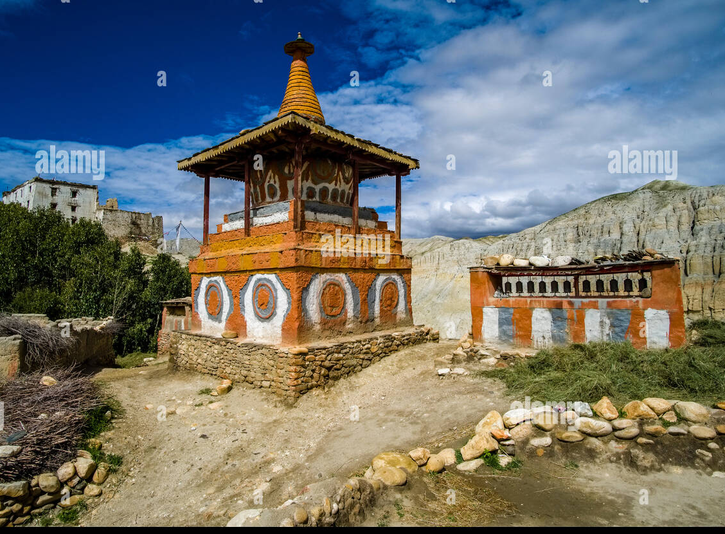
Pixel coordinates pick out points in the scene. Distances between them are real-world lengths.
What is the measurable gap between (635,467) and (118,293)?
2346 centimetres

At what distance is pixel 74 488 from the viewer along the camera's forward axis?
6.68m

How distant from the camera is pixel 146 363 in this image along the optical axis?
16387mm

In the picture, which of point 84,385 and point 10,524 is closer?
point 10,524

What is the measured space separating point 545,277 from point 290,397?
6760 millimetres

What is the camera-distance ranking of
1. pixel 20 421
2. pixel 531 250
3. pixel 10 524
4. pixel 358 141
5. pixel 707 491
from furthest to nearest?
1. pixel 531 250
2. pixel 358 141
3. pixel 20 421
4. pixel 10 524
5. pixel 707 491

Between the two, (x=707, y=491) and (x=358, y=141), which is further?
(x=358, y=141)

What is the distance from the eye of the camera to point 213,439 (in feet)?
27.4

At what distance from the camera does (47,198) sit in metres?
45.8

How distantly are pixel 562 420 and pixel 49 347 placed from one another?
469 inches

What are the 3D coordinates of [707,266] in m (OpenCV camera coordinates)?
(25.20, -0.05, 30.00)

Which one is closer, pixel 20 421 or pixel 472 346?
pixel 20 421

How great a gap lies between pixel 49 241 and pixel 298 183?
67.8ft

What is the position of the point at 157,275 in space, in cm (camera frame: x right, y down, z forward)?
(-1223, 52, 2380)

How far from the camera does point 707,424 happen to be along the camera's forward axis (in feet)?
17.3

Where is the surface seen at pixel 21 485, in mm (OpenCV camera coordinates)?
(-5358, 3426, 6164)

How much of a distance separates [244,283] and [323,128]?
198 inches

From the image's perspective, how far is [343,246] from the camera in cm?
1221

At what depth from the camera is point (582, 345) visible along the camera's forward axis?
860cm

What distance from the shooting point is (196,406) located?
10.0 metres

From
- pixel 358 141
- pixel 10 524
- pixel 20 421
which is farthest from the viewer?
pixel 358 141

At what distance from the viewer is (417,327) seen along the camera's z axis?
14038 mm
